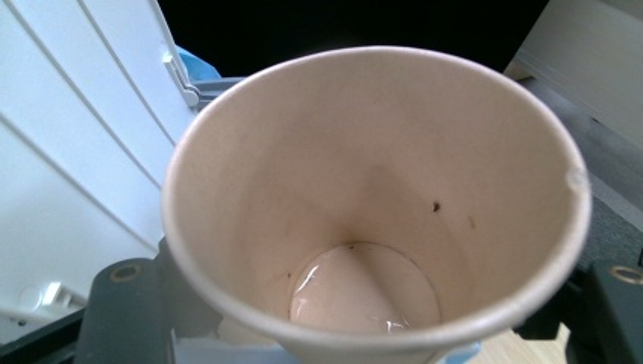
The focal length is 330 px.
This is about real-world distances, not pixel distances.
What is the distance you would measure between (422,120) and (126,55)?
0.15 m

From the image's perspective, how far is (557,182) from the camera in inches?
2.67

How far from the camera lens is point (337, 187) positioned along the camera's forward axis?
149mm

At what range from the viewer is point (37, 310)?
0.349ft

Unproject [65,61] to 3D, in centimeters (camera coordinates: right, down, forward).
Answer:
(-9.9, -4.7, 12.7)

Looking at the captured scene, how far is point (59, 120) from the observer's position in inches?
4.79

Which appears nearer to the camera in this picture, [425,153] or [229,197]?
[229,197]

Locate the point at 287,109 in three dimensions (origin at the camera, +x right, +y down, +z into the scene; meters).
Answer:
(-0.011, -0.023, 0.105)

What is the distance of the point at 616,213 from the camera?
4.295ft

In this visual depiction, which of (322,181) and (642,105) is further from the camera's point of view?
(642,105)

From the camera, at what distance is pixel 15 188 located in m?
0.10

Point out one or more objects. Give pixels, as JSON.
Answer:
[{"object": "cup", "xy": [375, 205]}]

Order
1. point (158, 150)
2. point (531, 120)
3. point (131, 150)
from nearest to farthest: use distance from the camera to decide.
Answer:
1. point (531, 120)
2. point (131, 150)
3. point (158, 150)

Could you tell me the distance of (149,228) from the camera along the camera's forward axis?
17.0 centimetres

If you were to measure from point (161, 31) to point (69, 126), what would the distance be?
10.0 centimetres

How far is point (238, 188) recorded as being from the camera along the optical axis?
0.10 metres

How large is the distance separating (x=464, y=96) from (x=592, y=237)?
151.4cm

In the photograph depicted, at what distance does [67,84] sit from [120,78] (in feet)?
0.11
